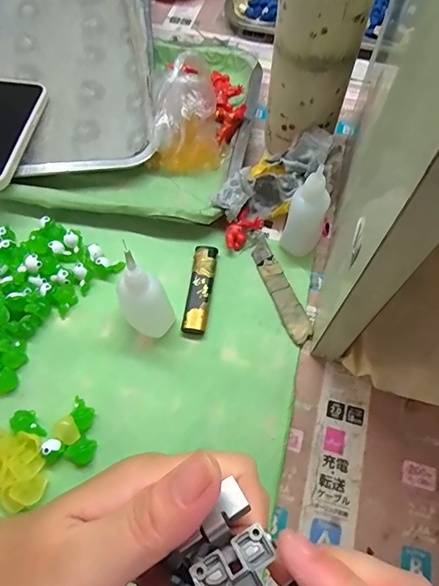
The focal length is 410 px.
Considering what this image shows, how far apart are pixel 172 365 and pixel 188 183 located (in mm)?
178

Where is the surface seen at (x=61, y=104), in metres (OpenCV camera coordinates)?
(-0.169, -0.201, 0.439)

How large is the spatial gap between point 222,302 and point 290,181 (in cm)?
11.6

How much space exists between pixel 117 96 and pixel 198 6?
21.7cm

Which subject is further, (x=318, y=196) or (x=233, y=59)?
(x=233, y=59)

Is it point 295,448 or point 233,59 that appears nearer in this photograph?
point 295,448

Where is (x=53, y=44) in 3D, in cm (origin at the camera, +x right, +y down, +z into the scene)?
(-19.7, -29.5, 48.8)

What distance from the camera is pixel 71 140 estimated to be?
42.2 centimetres

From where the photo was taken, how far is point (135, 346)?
1.090 feet

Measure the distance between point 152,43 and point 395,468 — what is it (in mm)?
479

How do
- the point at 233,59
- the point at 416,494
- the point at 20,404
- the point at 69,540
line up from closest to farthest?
the point at 69,540 < the point at 416,494 < the point at 20,404 < the point at 233,59

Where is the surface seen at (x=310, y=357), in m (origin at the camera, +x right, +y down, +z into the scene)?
(0.072, 0.051, 0.325)

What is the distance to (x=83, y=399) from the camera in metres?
0.31

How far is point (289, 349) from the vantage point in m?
0.33

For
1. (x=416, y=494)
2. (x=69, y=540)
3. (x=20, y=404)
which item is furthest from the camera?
(x=20, y=404)

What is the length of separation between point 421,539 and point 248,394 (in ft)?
0.48

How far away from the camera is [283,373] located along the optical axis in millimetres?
319

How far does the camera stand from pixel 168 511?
125mm

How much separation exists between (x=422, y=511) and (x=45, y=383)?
11.35 inches

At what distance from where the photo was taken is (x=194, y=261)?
35.4cm

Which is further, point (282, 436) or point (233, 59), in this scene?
point (233, 59)

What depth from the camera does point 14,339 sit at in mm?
329

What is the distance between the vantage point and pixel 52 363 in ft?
1.08
